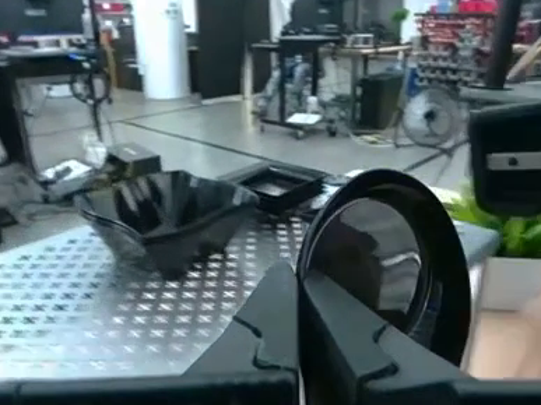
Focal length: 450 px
- Is the round black plate near column 390, row 267 out past 200 millimeters from the camera? Answer in JSON.
- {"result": false}
- Is the spot at column 262, row 190 out past 400 millimeters from the camera? Answer in JSON.
- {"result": false}
- Is the spot at column 101, row 182 out past 1600 millimeters from the camera? Answer in JSON.
- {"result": true}
- Is the spot at column 245, row 286 out past 100 millimeters from the camera? Answer in JSON.
- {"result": true}
